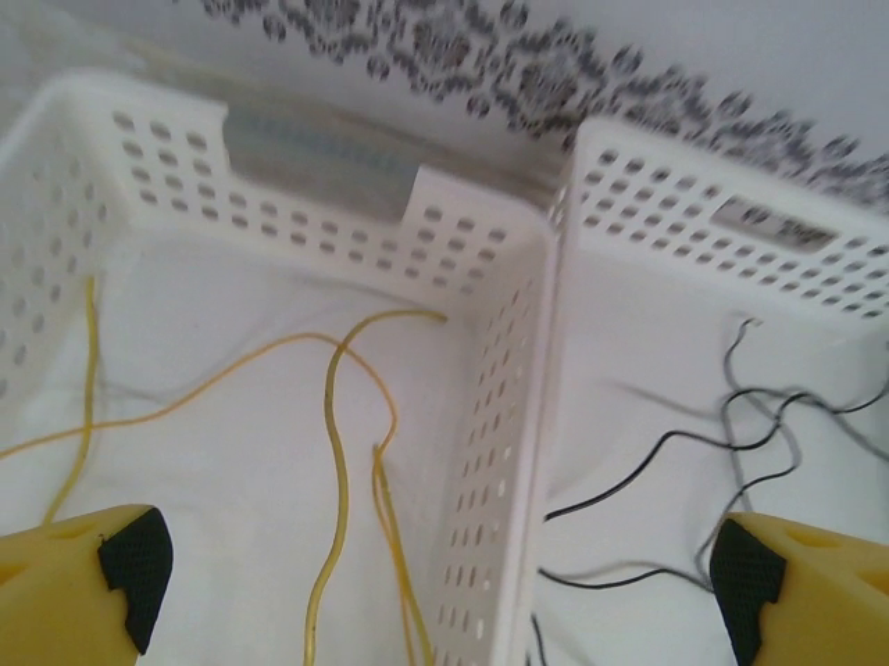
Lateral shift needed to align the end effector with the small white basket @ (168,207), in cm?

13.3 centimeters left.

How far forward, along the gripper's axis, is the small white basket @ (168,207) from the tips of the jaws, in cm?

That'd be 19.6 centimeters.

